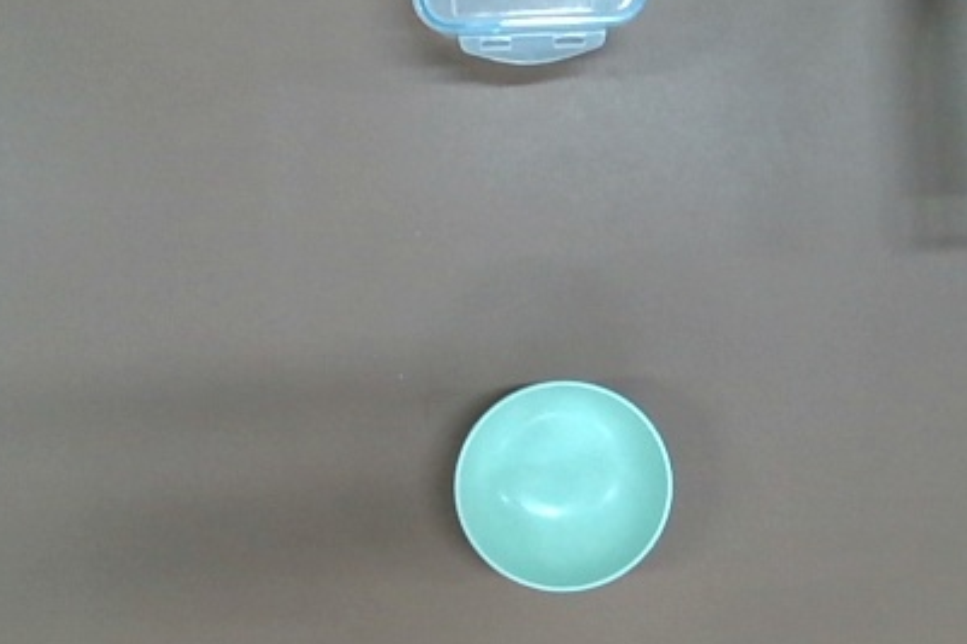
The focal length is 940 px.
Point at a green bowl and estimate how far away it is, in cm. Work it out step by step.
Location: (563, 486)
Edge pixels: (454, 487), (671, 487)
Apparent size = 671 - 454 = 217 px
True size ≈ 13.9 cm
Distance from the camera = focal length · true size / apparent size = 940 · 13.9 / 217 = 60.2 cm
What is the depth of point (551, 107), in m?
0.594
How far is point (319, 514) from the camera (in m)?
0.633
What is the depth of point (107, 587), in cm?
64.1
